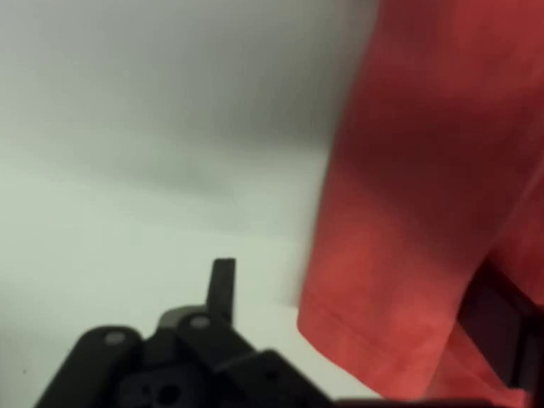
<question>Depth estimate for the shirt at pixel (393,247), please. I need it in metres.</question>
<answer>0.16 m</answer>
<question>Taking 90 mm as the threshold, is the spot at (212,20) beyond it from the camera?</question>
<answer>Yes</answer>
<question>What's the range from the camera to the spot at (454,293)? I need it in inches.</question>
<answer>6 in</answer>
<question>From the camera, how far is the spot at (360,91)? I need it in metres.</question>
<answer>0.16 m</answer>
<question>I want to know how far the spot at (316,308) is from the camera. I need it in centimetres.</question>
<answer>19 cm</answer>
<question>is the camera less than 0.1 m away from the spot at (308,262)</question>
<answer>No</answer>
